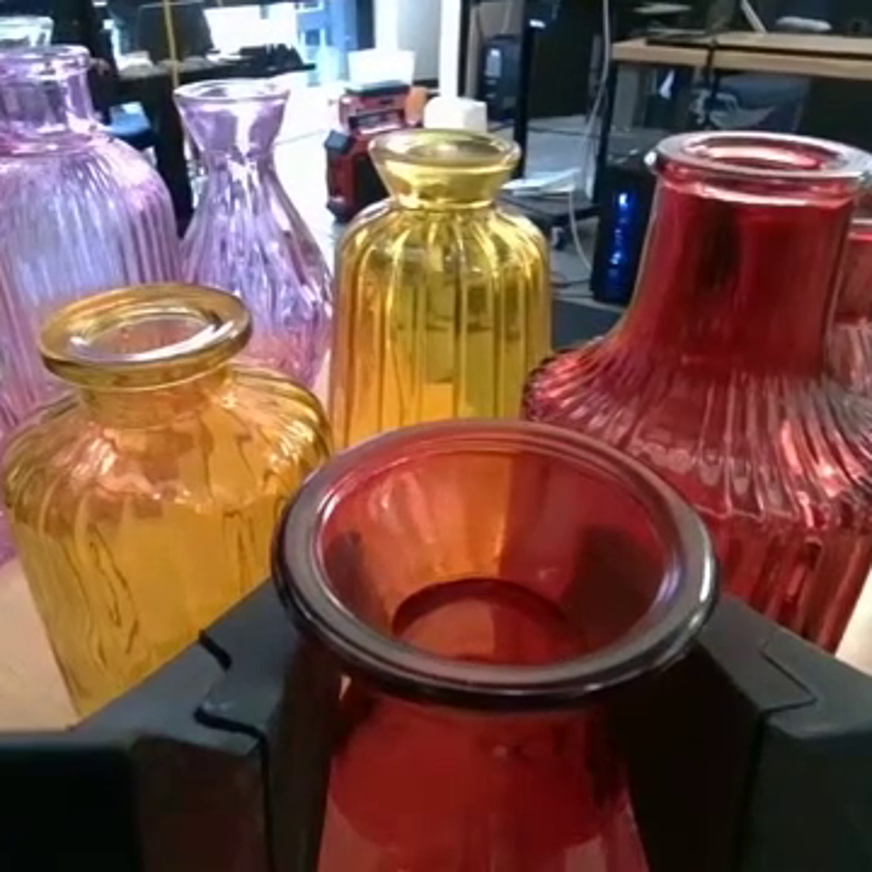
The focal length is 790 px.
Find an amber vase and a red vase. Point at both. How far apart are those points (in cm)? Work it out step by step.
Amber vase: pixel (153, 468), depth ~ 13.2 cm
Red vase: pixel (492, 565), depth ~ 9.7 cm
Difference across the image ~ 5.4 cm
Depth difference = 13.2 - 9.7 = 3.5 cm
Straight-line distance = sqrt(difference across the image**2 + depth difference**2) = sqrt(5.4**2 + 3.5**2) = 6.4 cm
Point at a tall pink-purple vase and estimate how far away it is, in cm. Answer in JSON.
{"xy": [250, 250], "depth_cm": 26.1}
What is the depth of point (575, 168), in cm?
347.5
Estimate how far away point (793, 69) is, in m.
2.533
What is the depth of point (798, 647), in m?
0.072
